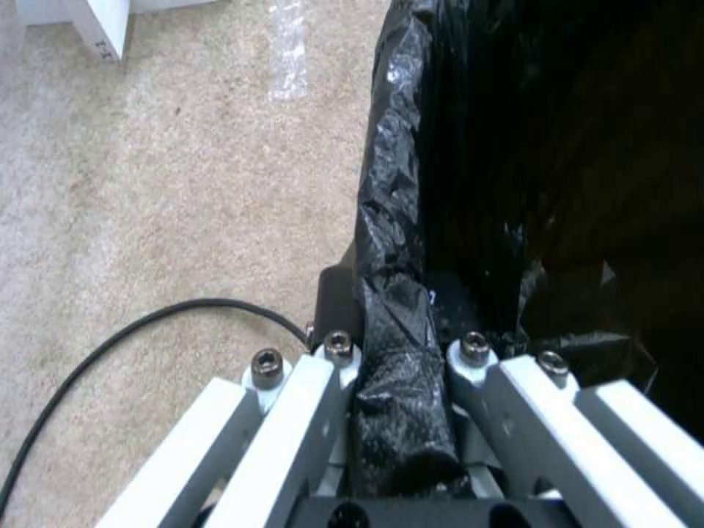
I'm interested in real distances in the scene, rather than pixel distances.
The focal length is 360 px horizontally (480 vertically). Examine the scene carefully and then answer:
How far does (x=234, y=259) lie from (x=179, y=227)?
0.235 ft

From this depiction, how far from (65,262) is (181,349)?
6.22 inches

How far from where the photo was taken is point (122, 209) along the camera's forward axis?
400 mm

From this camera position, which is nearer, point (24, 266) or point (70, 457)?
point (70, 457)

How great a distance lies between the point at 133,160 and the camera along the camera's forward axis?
0.42 metres

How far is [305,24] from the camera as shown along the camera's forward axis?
1.605ft

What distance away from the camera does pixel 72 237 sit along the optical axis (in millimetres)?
389

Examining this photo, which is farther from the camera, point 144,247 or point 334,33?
point 334,33

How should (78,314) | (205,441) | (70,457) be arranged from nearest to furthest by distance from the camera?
(205,441), (70,457), (78,314)

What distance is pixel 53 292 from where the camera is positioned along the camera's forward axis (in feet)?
1.21

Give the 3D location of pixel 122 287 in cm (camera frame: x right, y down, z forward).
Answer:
(-24.1, 1.8, 37.0)

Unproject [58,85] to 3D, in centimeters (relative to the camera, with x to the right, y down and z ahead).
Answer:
(-38.6, -17.5, 46.1)

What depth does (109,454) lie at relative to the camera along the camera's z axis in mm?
319

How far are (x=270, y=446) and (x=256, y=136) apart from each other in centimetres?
40.1

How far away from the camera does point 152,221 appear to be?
1.293 ft

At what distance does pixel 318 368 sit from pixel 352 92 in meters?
0.41

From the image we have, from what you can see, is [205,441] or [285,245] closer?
[205,441]

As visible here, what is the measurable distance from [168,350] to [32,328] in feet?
0.47

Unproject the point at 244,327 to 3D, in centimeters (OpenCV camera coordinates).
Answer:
(-10.8, 4.8, 35.7)

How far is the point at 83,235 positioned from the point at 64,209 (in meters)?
0.04

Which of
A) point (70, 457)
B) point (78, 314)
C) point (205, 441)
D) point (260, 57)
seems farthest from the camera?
point (260, 57)

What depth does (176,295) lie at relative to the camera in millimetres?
366

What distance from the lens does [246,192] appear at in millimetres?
406
